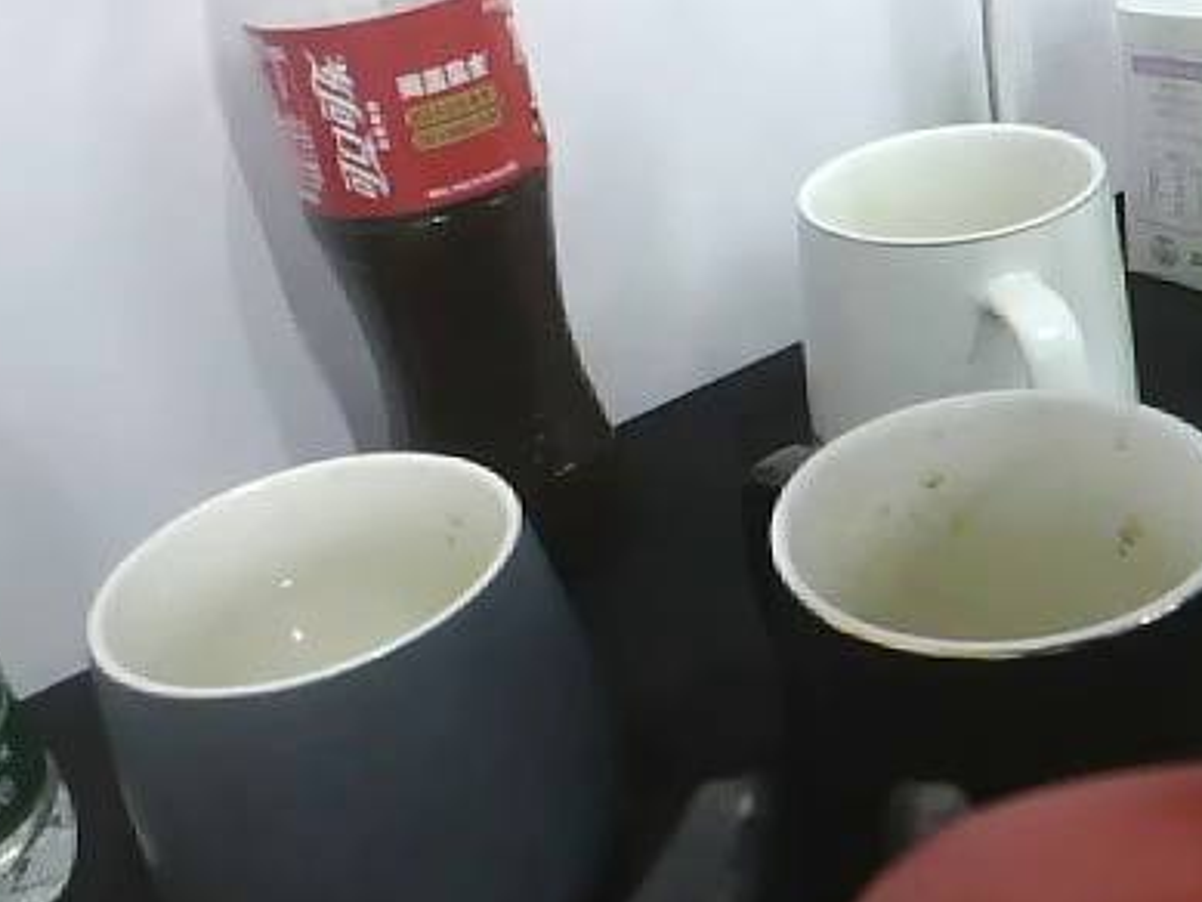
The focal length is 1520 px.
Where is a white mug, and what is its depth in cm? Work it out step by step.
Pixel: (962, 261)
Endpoints: (804, 292), (1120, 253)
Size in the image = sqrt((1120 - 804)^2 + (292 - 253)^2) = 318 px
True size ≈ 8.0 cm
Depth = focal length * true size / size in the image = 1520 * 8.0 / 318 = 38.2 cm
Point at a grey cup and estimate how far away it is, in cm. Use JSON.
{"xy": [363, 727], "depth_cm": 25.0}
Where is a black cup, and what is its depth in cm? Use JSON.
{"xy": [1008, 600], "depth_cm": 29.8}
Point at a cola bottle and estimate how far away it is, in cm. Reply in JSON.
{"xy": [437, 202], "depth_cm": 34.8}
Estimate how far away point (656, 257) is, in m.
0.466
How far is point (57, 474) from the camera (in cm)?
38.5
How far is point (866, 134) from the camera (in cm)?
49.9
